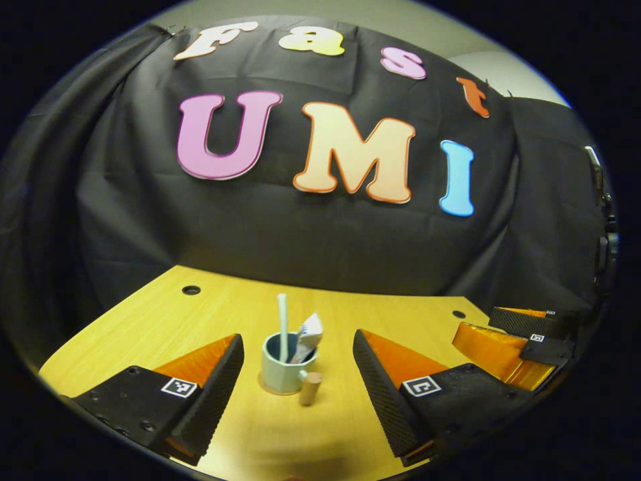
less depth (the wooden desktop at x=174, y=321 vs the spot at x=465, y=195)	The wooden desktop at x=174, y=321
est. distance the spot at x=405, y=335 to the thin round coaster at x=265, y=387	0.38 m
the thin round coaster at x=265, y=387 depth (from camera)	0.27 m
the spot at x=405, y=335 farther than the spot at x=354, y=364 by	0.13 m
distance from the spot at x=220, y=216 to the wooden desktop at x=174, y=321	0.35 m
